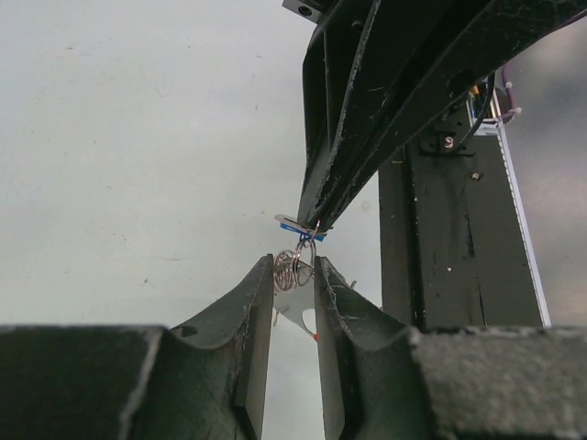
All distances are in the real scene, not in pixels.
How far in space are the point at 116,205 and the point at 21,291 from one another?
128 millimetres

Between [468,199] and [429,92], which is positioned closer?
[429,92]

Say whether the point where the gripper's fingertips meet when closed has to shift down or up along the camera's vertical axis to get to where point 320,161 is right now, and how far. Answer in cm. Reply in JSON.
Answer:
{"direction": "up", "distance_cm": 4.3}

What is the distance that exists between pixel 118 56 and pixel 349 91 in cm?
55.4

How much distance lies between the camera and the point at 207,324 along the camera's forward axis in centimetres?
8.1

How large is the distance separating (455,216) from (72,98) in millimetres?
533

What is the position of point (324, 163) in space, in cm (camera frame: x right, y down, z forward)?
(1.1, -2.3, 14.3)

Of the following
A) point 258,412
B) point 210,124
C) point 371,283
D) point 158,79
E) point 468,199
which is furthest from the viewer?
point 158,79

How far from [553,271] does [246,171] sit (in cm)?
36.8

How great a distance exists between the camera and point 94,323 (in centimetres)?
35.6

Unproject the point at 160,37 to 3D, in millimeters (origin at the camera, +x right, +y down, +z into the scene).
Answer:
(-216, -295, 565)

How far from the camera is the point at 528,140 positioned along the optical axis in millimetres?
476

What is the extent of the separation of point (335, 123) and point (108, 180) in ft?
1.265

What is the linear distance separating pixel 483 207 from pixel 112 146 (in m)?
0.469

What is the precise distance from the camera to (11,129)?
469mm

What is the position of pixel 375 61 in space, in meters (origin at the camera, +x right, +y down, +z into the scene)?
(0.025, -0.051, 0.112)

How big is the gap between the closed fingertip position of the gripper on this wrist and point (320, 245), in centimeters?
25.5

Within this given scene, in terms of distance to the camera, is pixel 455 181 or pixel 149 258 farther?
pixel 455 181

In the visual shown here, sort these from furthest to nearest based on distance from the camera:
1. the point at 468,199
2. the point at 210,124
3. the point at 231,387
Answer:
1. the point at 210,124
2. the point at 468,199
3. the point at 231,387

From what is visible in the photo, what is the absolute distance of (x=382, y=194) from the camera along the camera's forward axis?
443 millimetres

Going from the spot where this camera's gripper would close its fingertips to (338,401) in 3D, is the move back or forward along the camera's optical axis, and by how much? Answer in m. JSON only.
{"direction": "back", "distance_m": 0.071}

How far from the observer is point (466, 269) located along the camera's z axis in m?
0.386

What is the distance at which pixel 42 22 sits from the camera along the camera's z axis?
1.886ft

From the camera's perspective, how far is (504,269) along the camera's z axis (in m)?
0.387

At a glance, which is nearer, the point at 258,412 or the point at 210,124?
the point at 258,412

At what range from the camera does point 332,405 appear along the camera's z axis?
3.65 inches

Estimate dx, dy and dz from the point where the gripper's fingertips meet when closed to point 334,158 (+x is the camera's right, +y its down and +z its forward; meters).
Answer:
(0.016, -0.042, -0.016)
